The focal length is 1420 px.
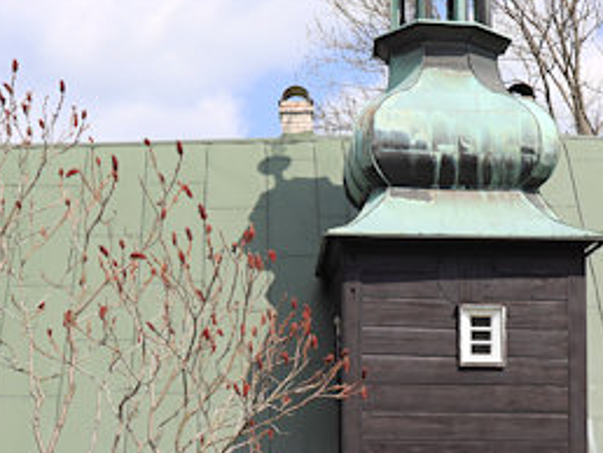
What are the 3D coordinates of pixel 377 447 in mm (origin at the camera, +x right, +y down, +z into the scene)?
(868, 2513, 16185)

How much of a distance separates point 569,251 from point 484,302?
46.0 inches

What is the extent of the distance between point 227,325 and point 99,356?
69.0 inches

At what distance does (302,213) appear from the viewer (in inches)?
801

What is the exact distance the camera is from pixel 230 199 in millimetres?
20586

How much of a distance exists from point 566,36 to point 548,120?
40.7 ft

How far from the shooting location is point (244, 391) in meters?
9.38

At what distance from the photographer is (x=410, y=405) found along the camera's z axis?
16306mm

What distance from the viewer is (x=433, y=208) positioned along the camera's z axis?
16.7 metres

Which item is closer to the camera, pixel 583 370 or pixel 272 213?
pixel 583 370

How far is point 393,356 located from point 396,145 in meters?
2.51

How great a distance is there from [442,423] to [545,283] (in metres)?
2.04

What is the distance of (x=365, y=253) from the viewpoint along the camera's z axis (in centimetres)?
1647

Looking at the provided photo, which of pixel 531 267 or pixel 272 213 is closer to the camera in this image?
pixel 531 267

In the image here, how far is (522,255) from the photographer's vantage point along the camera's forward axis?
16.6 m

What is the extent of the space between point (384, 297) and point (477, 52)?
12.1 feet

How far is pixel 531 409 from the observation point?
53.8 ft

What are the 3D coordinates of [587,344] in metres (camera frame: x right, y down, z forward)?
(3.67, 1.51, 18.02)

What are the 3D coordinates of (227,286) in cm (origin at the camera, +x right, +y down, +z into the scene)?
(-96, 78, 1878)

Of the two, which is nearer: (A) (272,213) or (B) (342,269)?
(B) (342,269)
